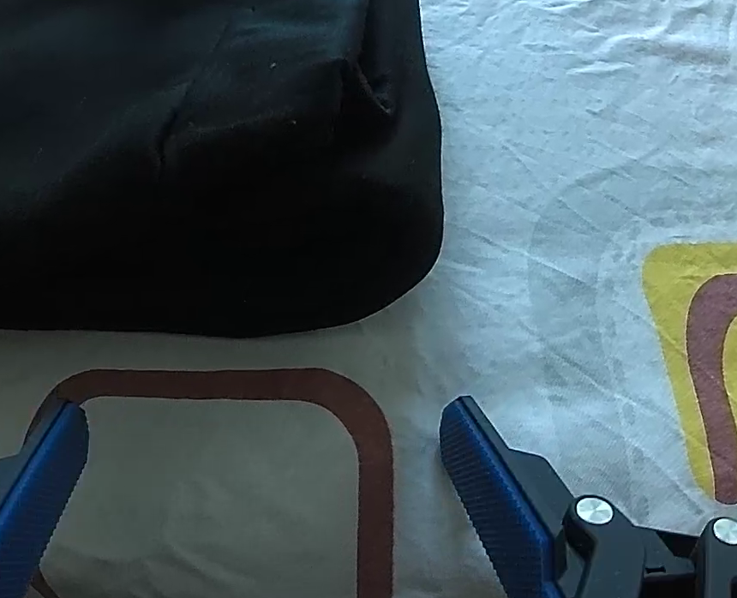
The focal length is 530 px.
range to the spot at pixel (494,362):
109mm
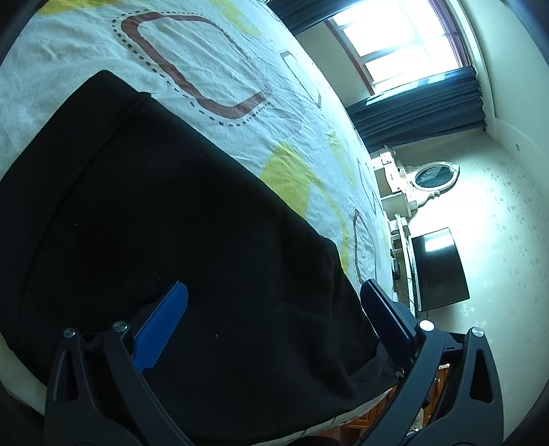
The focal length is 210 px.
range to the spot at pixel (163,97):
137mm
